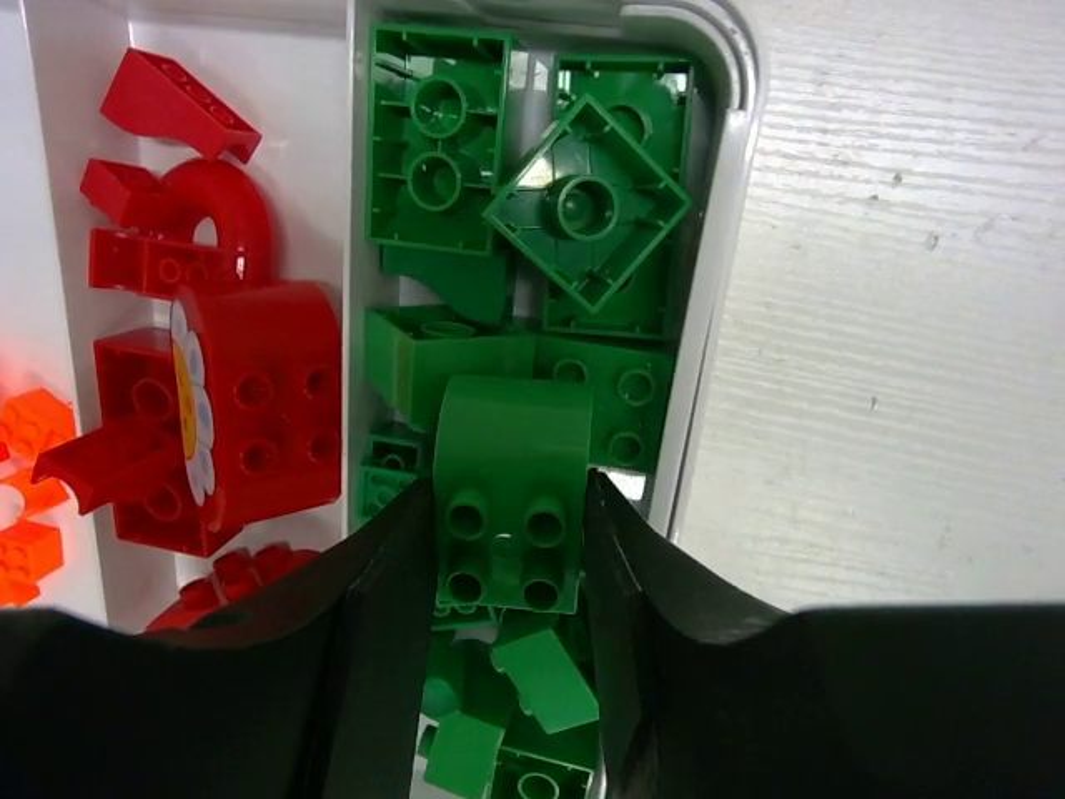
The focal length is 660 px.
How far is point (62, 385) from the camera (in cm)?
21.6
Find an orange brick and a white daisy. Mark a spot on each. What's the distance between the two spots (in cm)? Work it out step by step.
Orange brick: pixel (30, 548), depth ≈ 22.5 cm
White daisy: pixel (193, 403), depth ≈ 16.2 cm
Difference across the image ≈ 10.3 cm
Depth difference = 22.5 - 16.2 = 6.3 cm
Straight-line distance = √(difference across the image² + depth difference²) = √(10.3² + 6.3²) = 12.1 cm
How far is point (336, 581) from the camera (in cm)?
8.6
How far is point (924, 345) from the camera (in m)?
0.176
